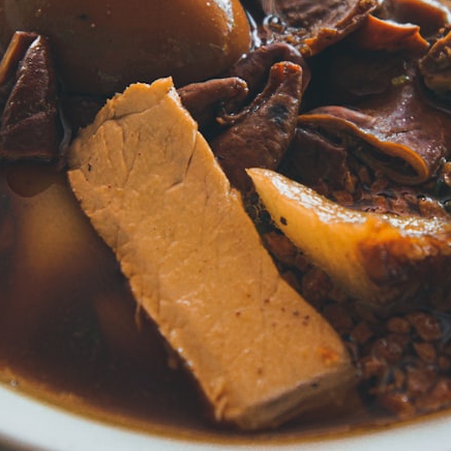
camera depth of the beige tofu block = 201 mm
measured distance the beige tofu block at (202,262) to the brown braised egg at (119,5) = 55 mm
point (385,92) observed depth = 230 mm
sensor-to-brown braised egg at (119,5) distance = 222 mm
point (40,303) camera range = 205 mm
